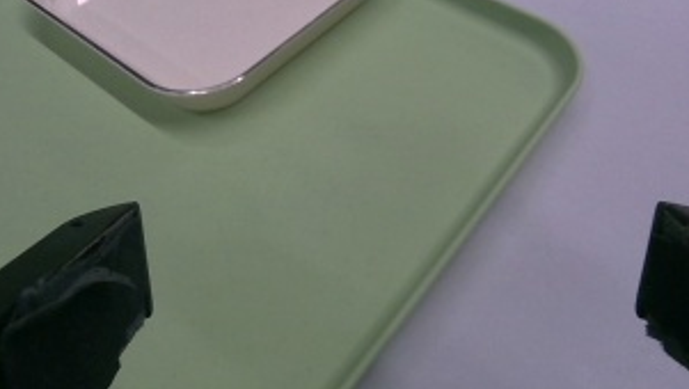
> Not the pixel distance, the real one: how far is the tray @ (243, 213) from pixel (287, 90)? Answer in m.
The real-world distance between the tray @ (243, 213) and pixel (287, 90) is approximately 0.067m.
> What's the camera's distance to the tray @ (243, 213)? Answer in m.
From the look of it, the tray @ (243, 213) is 0.195m from the camera.
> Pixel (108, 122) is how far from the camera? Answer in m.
From where the picture was taken, pixel (108, 122) is about 0.223m away.
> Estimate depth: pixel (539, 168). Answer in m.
The camera's distance to pixel (539, 168) comes out to 0.206m.
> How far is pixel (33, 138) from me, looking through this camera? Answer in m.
From the lens, pixel (33, 138) is about 0.220m away.
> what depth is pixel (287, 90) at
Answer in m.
In camera coordinates, pixel (287, 90) has a depth of 0.230m.
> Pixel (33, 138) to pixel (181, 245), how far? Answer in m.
The direct distance between pixel (33, 138) and pixel (181, 245) works out to 0.094m.
